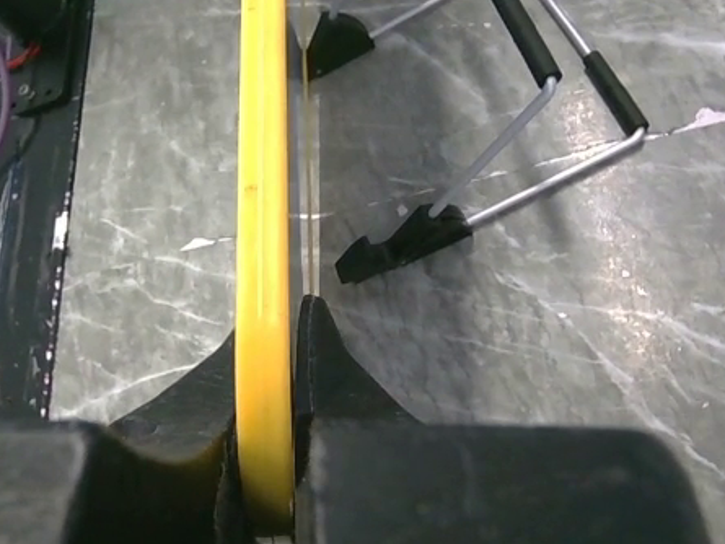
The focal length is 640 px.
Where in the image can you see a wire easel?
[527, 33]

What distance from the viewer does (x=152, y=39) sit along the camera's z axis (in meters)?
0.495

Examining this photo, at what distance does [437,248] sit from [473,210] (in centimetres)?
2.9

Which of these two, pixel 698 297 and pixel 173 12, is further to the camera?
pixel 173 12

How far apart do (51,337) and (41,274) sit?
5.3 centimetres

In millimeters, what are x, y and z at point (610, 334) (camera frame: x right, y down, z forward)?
(117, 29, 313)

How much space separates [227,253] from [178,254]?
3.9cm

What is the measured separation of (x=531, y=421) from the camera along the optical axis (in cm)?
31.4

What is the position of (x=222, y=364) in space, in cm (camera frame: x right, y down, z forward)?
(-2.3, 1.5, 10.3)

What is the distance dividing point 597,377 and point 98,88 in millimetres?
426

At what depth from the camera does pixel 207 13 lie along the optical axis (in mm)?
481

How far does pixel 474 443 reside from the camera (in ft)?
0.114

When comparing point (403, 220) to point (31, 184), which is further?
point (31, 184)

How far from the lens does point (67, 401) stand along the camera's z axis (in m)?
0.414

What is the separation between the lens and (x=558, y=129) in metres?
0.353

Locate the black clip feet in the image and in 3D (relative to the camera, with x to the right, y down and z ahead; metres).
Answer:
(401, 238), at (0.021, -0.019, 0.356)

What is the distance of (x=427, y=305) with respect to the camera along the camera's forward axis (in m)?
0.349

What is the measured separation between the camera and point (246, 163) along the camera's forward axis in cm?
9.0

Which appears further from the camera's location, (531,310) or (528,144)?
(528,144)
